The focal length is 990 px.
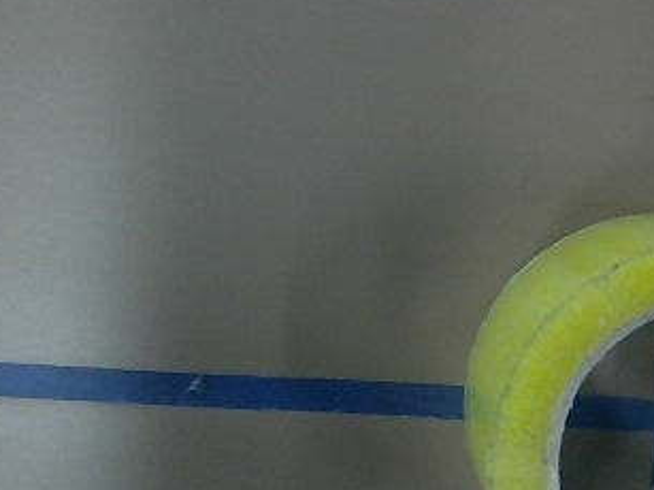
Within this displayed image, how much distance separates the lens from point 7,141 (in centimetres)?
28.5

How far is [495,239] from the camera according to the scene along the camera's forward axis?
0.941ft

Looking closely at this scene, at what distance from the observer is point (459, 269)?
0.29 m

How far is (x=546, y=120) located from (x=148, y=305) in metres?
0.13

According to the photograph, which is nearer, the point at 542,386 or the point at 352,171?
the point at 542,386

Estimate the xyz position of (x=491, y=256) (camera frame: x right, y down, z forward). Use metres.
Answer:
(0.048, 0.003, 0.287)

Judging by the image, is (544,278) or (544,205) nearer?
(544,278)

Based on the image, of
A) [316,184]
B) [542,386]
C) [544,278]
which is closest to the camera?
[542,386]

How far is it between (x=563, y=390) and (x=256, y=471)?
100mm

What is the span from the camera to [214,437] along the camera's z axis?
295mm

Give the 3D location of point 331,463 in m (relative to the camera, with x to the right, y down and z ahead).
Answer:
(0.001, 0.064, 0.296)

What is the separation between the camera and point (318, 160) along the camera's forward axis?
284mm

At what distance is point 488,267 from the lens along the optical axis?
0.29 meters

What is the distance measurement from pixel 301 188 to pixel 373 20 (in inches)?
2.07

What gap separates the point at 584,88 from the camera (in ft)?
0.92

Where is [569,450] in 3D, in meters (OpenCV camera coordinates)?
(0.072, 0.061, 0.294)

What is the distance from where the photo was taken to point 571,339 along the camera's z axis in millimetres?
240

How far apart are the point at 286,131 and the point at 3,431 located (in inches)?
4.73

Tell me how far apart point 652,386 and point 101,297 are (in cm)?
16.4

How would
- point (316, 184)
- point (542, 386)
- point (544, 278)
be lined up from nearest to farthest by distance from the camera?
point (542, 386) → point (544, 278) → point (316, 184)

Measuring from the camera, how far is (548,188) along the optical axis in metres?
0.28
